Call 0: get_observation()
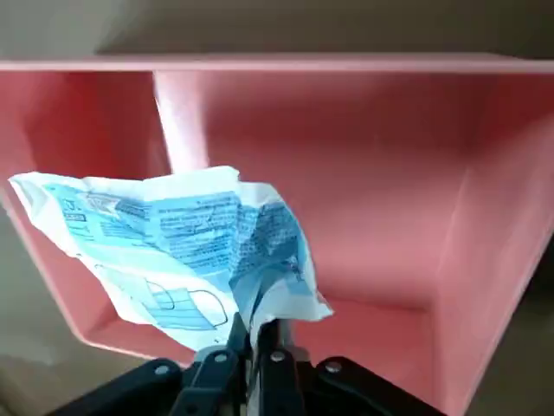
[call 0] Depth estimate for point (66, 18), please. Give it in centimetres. about 25.9 centimetres
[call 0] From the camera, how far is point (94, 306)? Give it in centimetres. about 30.8 centimetres
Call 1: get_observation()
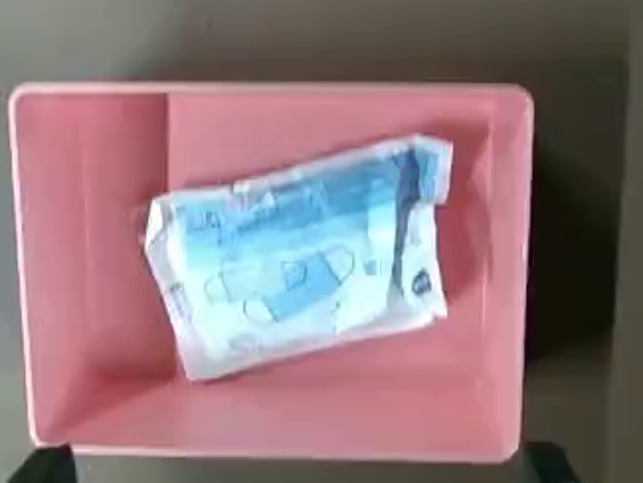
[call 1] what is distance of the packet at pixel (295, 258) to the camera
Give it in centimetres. about 55.8 centimetres
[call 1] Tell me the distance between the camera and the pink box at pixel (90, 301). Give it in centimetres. about 59.4 centimetres
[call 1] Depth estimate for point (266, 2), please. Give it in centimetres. about 54.5 centimetres
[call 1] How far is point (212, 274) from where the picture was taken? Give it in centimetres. about 56.8 centimetres
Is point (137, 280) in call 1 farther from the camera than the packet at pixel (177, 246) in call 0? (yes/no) yes
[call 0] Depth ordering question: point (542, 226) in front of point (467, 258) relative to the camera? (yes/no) yes
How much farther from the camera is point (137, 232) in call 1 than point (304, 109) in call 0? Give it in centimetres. 34.5 centimetres
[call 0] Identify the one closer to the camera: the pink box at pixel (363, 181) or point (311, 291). point (311, 291)
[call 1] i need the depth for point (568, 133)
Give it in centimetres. about 55.1 centimetres
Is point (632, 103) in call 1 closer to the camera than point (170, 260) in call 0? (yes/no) no
